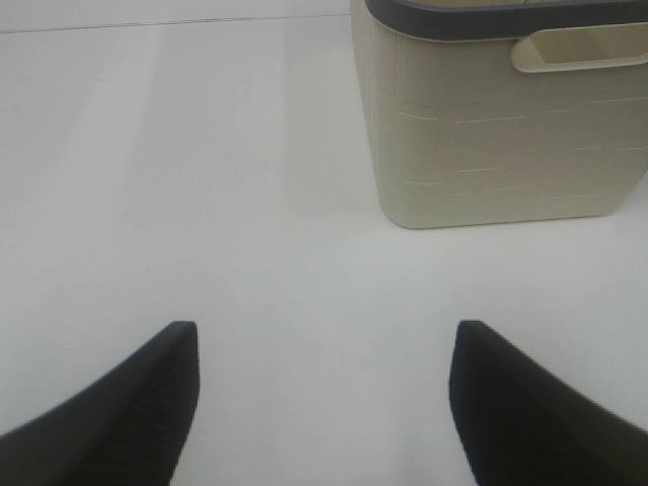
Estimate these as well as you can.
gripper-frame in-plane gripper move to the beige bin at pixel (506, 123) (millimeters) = 130 right, 13 up
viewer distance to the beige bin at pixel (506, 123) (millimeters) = 350
